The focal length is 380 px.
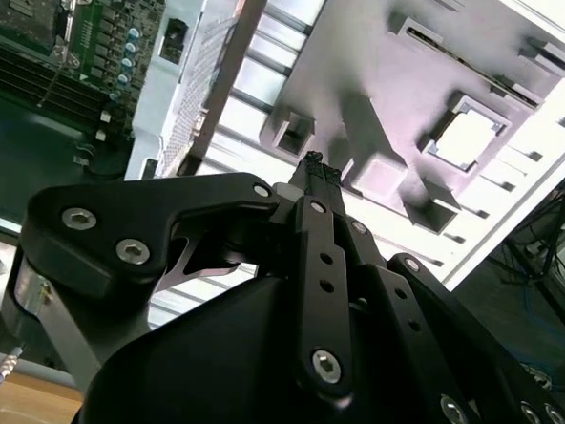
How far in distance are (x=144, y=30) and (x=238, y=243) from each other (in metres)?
0.280

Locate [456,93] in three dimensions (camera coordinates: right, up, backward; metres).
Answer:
(0.160, 0.109, -0.342)

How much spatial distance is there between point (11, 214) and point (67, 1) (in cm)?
17.7

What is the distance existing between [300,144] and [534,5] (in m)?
0.226

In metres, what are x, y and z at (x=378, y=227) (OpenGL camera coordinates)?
(0.110, -0.018, -0.436)

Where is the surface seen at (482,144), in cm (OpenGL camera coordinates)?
(18.8, 6.3, -35.1)

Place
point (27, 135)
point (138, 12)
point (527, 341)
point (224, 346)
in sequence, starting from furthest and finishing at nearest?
point (527, 341), point (27, 135), point (138, 12), point (224, 346)

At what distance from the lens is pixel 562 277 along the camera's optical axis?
1105 millimetres

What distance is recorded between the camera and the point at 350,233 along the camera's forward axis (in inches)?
4.66

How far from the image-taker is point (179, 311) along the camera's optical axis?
520 mm

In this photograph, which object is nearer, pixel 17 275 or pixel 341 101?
pixel 17 275

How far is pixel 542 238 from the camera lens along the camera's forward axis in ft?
4.344

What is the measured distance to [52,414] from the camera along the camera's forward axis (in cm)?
87.9

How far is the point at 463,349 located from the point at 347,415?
4.6 cm

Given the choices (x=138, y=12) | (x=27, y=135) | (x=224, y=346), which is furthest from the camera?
(x=27, y=135)

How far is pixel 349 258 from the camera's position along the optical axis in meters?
0.111

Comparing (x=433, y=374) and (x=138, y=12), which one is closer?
(x=433, y=374)

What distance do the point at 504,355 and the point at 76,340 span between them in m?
0.095

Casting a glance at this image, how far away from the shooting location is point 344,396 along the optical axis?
6.1 centimetres

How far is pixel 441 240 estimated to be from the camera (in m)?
0.441

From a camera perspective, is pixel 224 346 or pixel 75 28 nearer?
pixel 224 346

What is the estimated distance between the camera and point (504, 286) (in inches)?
60.96

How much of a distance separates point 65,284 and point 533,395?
0.327 feet
